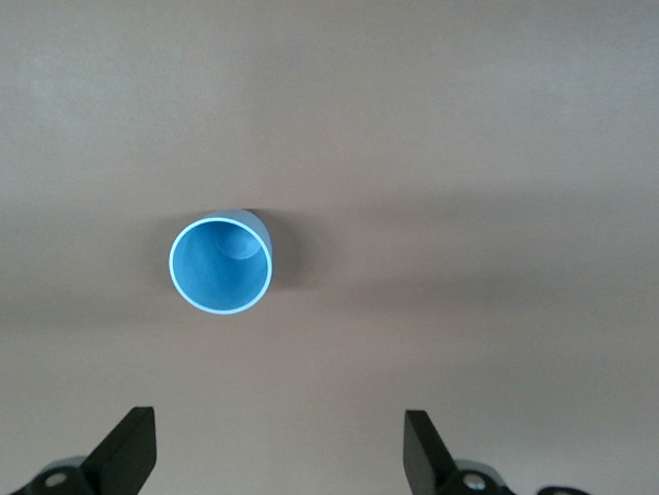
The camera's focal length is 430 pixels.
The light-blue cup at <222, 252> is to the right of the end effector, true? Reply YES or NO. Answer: NO
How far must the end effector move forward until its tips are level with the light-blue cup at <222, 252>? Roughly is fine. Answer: 0.27m
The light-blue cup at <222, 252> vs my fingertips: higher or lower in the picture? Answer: higher
